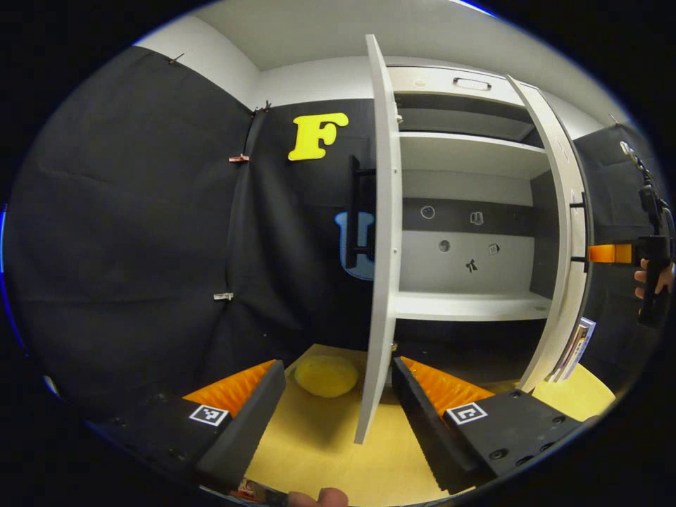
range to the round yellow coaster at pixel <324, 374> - 60.0 cm.
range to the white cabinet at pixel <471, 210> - 62.7 cm.
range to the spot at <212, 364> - 77.8 cm.
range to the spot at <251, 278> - 99.6 cm.
